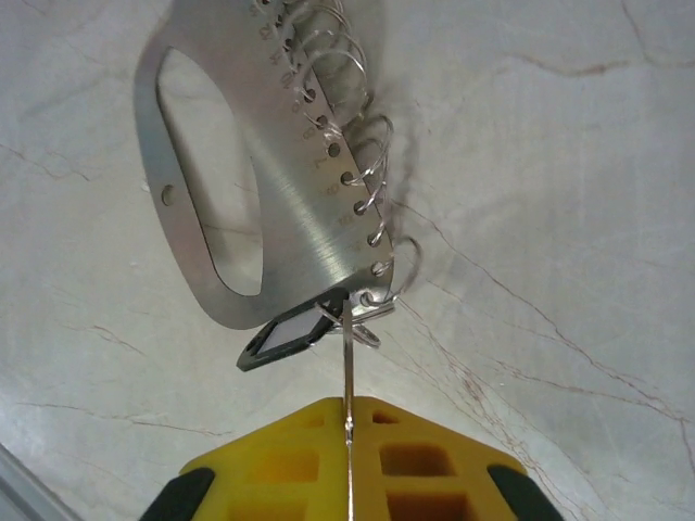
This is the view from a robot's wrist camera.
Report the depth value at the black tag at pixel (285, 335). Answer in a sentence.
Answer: The range from the camera to the black tag at pixel (285, 335) is 5.2 in.
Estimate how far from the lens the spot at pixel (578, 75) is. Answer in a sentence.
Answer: The spot at pixel (578, 75) lies at roughly 4.3 in from the camera.
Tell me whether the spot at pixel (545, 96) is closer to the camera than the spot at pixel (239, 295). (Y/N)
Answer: Y.
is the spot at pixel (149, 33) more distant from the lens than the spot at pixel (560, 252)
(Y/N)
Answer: Y.
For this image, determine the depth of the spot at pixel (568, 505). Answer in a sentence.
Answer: The spot at pixel (568, 505) appears at a camera distance of 4.5 in.
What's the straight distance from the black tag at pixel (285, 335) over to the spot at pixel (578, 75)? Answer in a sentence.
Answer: The black tag at pixel (285, 335) and the spot at pixel (578, 75) are 4.3 in apart.
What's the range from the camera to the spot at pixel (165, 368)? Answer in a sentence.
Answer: From the viewpoint of this photo, the spot at pixel (165, 368) is 6.8 in away.
